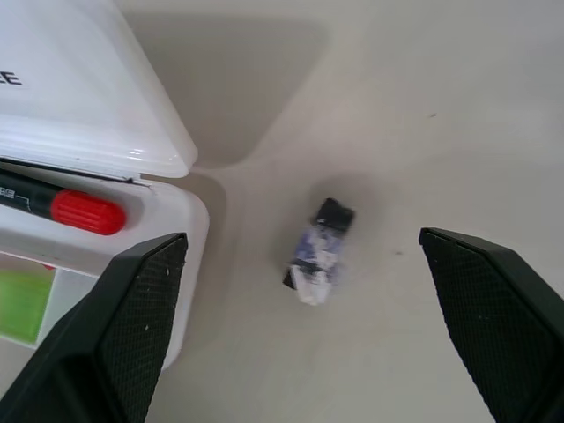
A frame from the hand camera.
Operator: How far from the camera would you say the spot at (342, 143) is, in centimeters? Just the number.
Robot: 16.4
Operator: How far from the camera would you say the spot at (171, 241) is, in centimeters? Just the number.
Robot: 9.4
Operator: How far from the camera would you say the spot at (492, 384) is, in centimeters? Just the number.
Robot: 7.0
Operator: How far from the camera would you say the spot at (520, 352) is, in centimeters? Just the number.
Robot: 6.2
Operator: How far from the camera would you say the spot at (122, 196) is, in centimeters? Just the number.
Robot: 18.2
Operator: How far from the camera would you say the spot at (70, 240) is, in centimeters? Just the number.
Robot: 18.7
